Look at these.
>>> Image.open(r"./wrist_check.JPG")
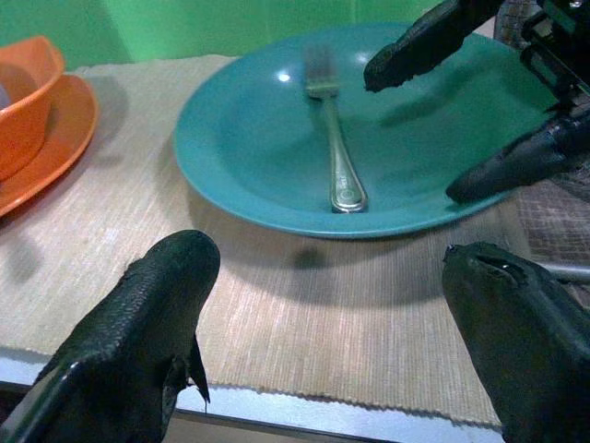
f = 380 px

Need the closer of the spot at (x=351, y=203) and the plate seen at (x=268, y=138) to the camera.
the spot at (x=351, y=203)
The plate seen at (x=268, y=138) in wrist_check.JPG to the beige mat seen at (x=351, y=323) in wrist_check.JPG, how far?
14 cm
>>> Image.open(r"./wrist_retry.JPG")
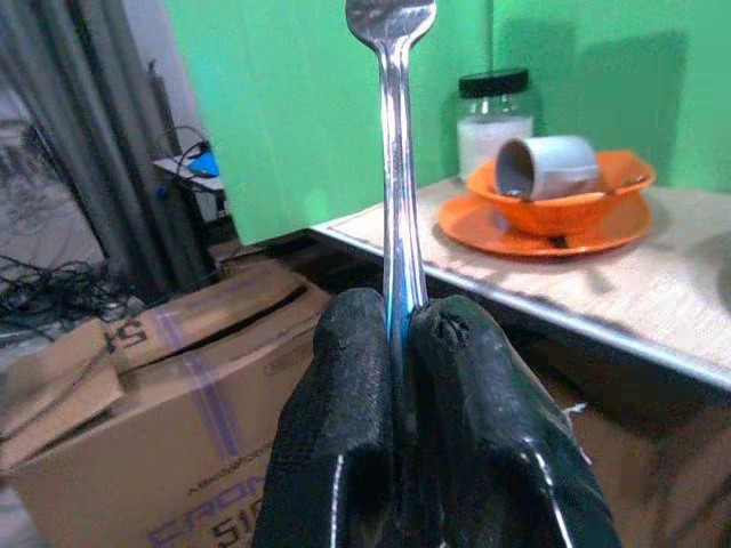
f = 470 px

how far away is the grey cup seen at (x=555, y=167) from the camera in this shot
47 cm
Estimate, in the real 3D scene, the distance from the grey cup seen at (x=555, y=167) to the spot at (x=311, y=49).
34 cm
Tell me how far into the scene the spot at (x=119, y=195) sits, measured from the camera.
126 cm
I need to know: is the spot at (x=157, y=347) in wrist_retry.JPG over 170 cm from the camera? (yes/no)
no
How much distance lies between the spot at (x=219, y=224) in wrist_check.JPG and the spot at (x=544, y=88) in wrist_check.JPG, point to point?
19 cm
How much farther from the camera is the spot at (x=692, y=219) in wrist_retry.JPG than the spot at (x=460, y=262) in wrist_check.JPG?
39 cm
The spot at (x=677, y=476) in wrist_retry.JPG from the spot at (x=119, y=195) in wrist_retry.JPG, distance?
134 cm
